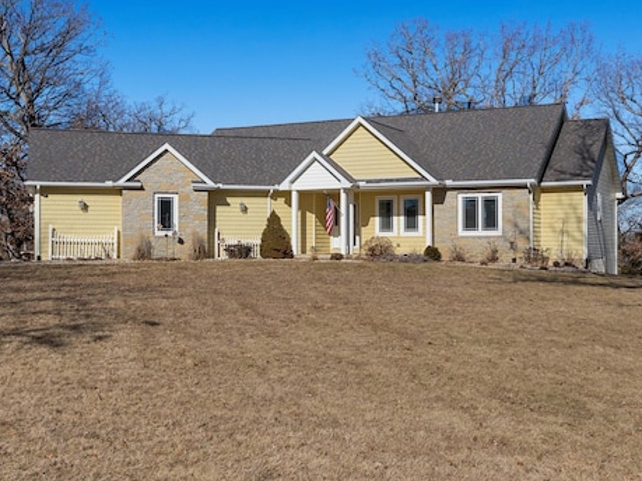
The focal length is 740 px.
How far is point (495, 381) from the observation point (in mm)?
10774

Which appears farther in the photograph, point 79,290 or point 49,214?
point 49,214

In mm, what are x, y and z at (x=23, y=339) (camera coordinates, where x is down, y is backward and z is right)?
(1598, -12013, -4827)

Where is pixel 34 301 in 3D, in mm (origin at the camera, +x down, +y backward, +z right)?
(1235, -15048, -5818)

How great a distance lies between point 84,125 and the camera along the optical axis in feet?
146

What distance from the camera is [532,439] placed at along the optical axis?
826 cm

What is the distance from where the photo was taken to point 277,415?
8854 millimetres

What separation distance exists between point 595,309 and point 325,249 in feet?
45.8

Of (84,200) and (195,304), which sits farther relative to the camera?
(84,200)

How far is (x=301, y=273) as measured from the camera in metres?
21.1

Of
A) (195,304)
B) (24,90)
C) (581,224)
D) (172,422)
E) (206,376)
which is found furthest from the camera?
(24,90)

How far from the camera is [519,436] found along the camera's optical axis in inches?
329

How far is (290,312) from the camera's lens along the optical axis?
15.2 metres

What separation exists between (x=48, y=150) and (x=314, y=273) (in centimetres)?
1406

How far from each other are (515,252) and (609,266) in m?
7.31

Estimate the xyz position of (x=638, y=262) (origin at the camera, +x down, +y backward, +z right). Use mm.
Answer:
(991, -33682, 14517)

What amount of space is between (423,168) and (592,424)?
18236mm

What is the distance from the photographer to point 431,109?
46952 millimetres

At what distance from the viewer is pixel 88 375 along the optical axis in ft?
33.6

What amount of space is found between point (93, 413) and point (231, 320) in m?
5.47

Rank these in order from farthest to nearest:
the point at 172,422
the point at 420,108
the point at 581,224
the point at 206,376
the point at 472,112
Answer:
the point at 420,108
the point at 472,112
the point at 581,224
the point at 206,376
the point at 172,422

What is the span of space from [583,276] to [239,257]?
11.8 metres
